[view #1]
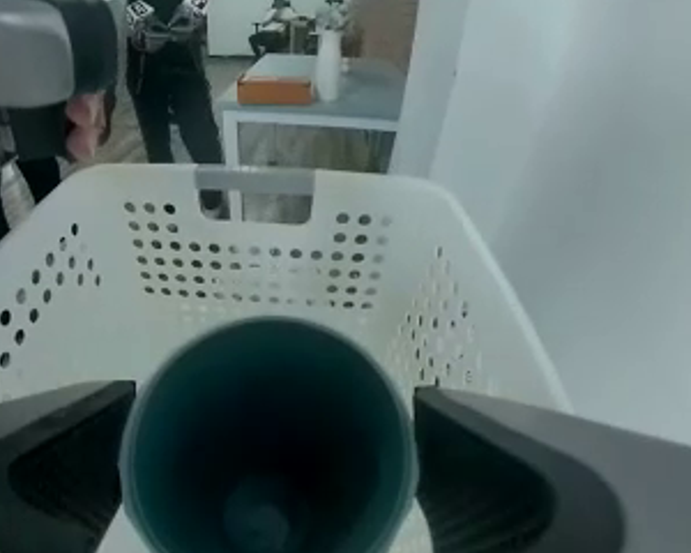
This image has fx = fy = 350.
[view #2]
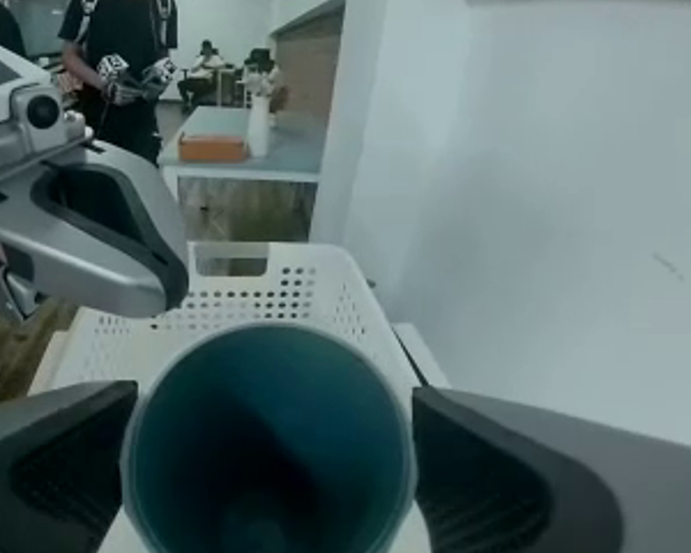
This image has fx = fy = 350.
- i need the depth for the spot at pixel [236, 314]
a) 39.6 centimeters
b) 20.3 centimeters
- a) 39.6 centimeters
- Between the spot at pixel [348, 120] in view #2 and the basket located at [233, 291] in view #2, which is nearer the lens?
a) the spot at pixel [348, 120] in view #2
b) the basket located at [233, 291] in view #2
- b) the basket located at [233, 291] in view #2
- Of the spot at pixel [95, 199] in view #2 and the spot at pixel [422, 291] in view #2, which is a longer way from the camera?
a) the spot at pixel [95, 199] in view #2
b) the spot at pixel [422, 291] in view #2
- b) the spot at pixel [422, 291] in view #2
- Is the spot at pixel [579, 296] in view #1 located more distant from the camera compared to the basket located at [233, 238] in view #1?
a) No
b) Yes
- b) Yes
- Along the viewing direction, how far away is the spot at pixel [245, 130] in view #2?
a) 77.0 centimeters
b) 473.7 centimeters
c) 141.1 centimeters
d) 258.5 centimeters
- c) 141.1 centimeters
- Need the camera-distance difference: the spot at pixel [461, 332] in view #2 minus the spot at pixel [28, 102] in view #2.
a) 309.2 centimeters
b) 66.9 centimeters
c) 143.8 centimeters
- b) 66.9 centimeters
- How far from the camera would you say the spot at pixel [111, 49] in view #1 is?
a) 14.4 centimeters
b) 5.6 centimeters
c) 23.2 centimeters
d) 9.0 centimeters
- b) 5.6 centimeters
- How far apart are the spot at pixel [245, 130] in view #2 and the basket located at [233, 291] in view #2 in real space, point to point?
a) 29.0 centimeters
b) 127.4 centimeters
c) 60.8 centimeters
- b) 127.4 centimeters
